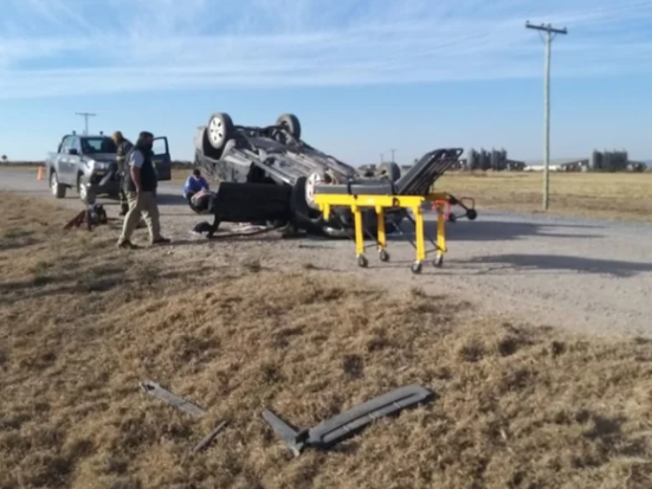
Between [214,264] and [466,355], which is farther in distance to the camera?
[214,264]

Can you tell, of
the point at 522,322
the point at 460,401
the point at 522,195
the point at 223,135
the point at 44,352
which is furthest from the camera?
the point at 522,195

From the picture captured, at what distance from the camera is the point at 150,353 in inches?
318

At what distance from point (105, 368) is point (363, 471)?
327cm

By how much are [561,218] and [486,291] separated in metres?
10.1

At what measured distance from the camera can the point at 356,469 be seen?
5686 millimetres

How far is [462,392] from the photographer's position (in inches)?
243

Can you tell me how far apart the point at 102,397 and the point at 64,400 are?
33 cm

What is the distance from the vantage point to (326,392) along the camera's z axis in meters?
6.61

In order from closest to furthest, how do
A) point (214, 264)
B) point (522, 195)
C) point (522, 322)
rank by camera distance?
point (522, 322)
point (214, 264)
point (522, 195)

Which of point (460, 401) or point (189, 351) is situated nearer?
point (460, 401)

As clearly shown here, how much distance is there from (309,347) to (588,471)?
2.85 meters

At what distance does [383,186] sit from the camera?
9.72 metres

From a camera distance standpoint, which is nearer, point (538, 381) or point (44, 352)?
point (538, 381)

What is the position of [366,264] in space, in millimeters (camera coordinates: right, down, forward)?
(461, 230, 10216)

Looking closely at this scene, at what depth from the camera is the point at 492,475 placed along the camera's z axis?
525cm

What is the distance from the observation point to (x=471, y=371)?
640 cm

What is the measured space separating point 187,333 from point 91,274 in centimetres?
334

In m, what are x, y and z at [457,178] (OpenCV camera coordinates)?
(10.40, -5.25, 70.56)

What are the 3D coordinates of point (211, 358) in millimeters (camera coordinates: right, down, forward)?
(-993, 982, 7721)

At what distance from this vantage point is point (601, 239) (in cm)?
1302

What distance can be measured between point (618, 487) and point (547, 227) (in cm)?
1056

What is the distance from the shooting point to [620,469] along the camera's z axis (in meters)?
4.99
